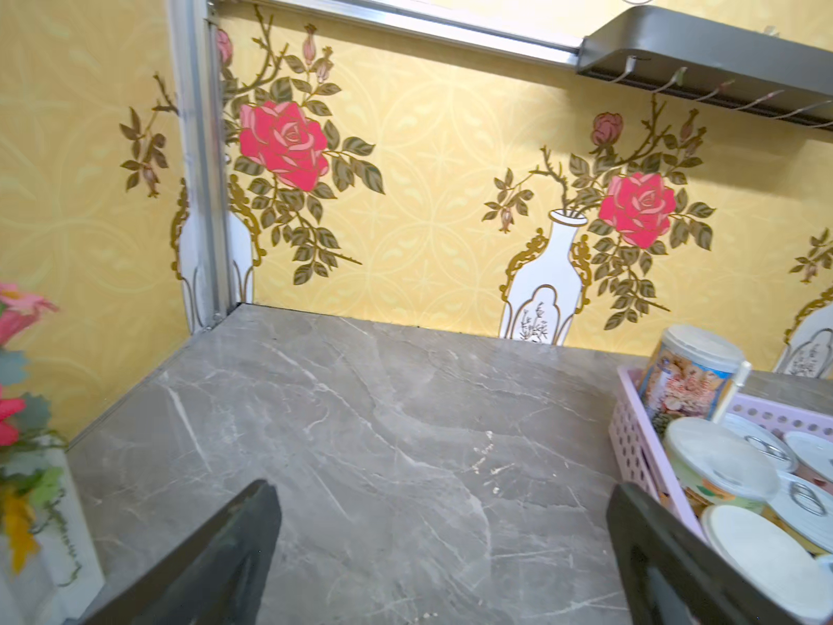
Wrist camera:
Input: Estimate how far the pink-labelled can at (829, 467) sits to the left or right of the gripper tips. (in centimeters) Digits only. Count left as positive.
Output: -36.6
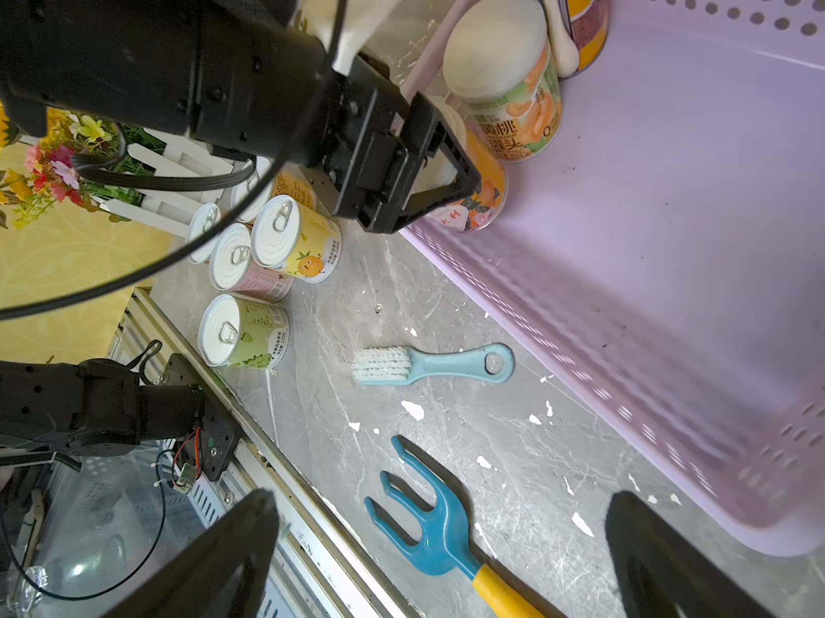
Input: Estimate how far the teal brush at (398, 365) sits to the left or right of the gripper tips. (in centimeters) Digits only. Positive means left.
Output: +3.4
